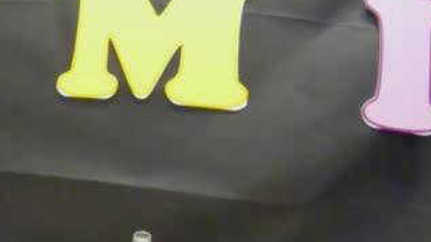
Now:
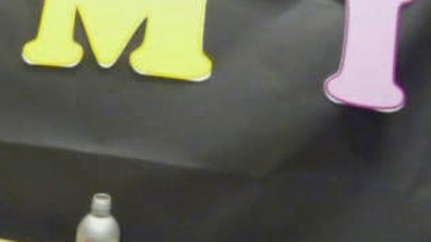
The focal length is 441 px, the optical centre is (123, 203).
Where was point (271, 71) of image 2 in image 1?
[307, 97]
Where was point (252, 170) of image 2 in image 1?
[292, 199]
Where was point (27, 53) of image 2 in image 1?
[62, 85]
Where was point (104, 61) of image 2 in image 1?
[139, 92]
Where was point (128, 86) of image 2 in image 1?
[165, 117]
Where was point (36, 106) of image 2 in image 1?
[72, 139]
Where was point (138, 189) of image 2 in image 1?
[177, 221]
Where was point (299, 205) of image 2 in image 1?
[340, 233]
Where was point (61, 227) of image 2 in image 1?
out of view
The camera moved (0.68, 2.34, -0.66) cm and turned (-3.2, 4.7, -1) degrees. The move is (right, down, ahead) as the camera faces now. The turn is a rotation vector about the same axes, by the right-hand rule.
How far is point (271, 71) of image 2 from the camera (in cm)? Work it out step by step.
Match in image 1: (307, 97)
Lens distortion: too large to triangulate
Estimated depth ≈ 73.5 cm
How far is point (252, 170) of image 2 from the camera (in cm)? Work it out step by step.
Match in image 1: (292, 199)
Lens distortion: too large to triangulate
Estimated depth ≈ 79.6 cm
